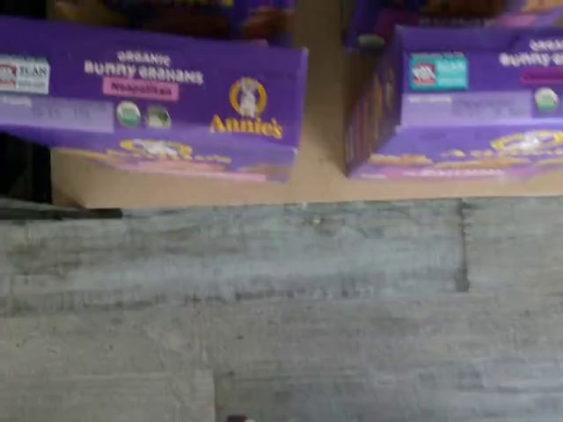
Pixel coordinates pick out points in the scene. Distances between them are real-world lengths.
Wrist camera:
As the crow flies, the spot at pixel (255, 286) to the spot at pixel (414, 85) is 305mm.
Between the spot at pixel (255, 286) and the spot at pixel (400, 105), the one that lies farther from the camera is the spot at pixel (255, 286).
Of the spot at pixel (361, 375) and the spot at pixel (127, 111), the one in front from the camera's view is the spot at pixel (127, 111).
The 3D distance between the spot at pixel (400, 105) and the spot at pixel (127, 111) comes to 118mm.
